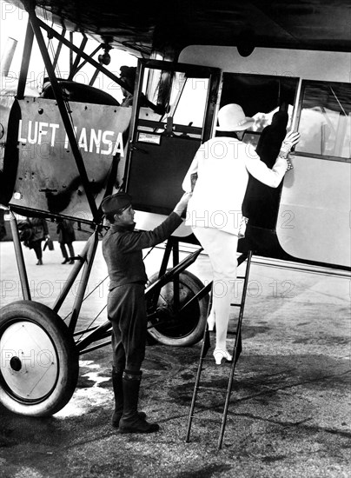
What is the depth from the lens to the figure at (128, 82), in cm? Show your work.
Opposite edges: (128, 66), (126, 106)
Physical span across the view ≈ 36.9 cm
Apparent span = sqrt((128 - 126)^2 + (106 - 66)^2) = 40 px
Focal length ≈ 620 px
Distance from the camera = focal length * physical span / apparent span = 620 * 36.9 / 40 = 572.0 cm
